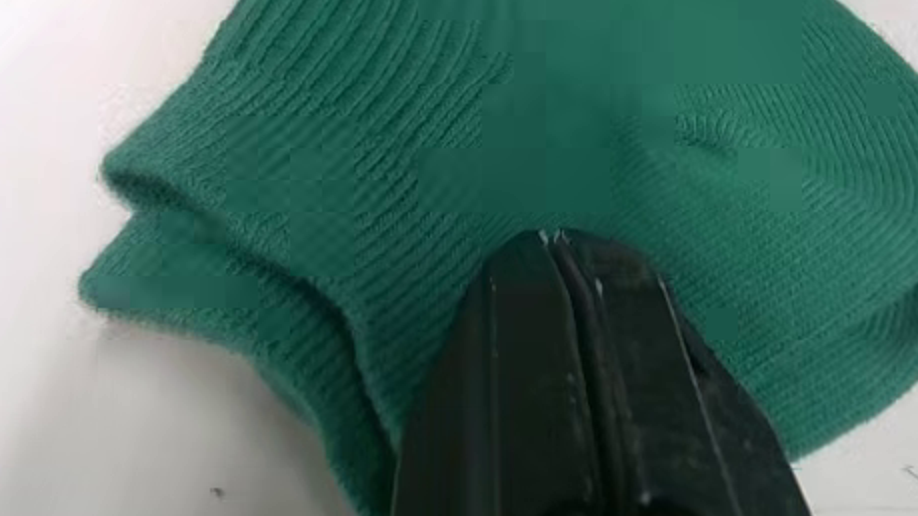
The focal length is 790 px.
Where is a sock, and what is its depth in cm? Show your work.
Pixel: (489, 41)
Edge pixels: (236, 6), (890, 400)
Size in the image = sqrt((890 - 236)^2 + (400 - 6)^2) = 764 px
Actual size ≈ 10.0 cm
Distance = focal length * actual size / size in the image = 790 * 10.0 / 764 = 10.3 cm
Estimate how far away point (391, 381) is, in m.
0.082
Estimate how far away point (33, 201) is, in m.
0.126
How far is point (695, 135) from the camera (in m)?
0.108
